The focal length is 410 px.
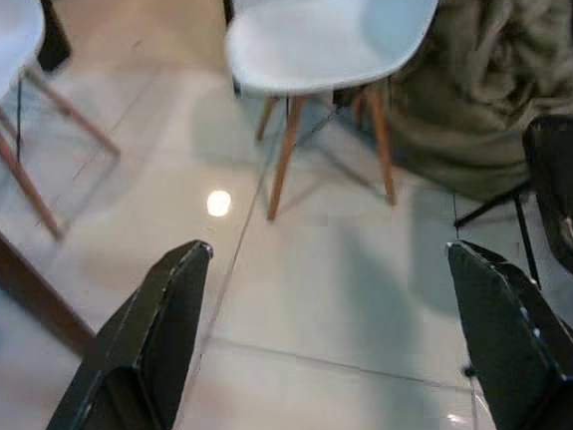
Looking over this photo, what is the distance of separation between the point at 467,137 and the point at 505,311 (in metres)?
0.975

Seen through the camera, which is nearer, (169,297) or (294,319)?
(169,297)

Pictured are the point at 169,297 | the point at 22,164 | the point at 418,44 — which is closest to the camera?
the point at 169,297

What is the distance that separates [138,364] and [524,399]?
70 mm

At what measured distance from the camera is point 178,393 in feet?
0.281

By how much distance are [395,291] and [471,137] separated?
41.1 cm

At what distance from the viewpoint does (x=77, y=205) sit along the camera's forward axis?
1.035 metres

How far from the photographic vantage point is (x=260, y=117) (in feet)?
4.159

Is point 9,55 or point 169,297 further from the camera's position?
point 9,55

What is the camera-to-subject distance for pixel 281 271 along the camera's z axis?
937mm

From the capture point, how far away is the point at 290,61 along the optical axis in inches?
32.40

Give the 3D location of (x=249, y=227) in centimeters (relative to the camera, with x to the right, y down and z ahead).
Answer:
(-9.0, 3.2, 100.7)

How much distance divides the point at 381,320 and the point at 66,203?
82.4 centimetres

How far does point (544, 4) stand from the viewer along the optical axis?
0.867 meters

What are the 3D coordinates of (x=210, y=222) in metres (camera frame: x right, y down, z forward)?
(-0.188, 0.019, 1.013)

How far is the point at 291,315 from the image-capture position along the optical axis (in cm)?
87.7

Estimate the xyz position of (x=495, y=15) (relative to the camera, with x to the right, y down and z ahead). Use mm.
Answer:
(443, -422, 829)

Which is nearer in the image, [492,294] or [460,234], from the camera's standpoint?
[492,294]

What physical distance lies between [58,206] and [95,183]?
10.5cm

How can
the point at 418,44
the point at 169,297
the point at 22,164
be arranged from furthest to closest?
1. the point at 22,164
2. the point at 418,44
3. the point at 169,297

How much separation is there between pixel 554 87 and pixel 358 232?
53.4 cm

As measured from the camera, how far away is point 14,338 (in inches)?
33.09

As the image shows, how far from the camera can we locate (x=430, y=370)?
816mm
